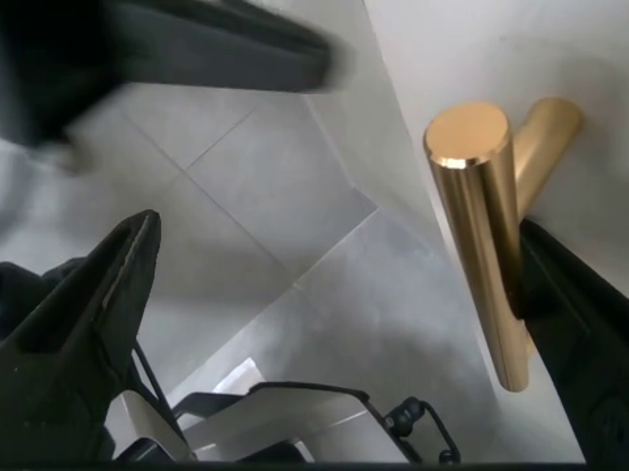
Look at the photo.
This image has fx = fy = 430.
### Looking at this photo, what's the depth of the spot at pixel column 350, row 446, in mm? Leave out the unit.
520

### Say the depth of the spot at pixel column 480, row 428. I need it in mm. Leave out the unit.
689

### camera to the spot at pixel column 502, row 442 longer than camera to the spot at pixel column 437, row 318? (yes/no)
No

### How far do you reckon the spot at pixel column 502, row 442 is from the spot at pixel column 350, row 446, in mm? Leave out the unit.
291

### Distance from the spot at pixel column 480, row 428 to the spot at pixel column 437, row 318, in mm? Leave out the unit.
196

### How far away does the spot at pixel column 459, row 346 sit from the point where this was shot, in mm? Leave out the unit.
767

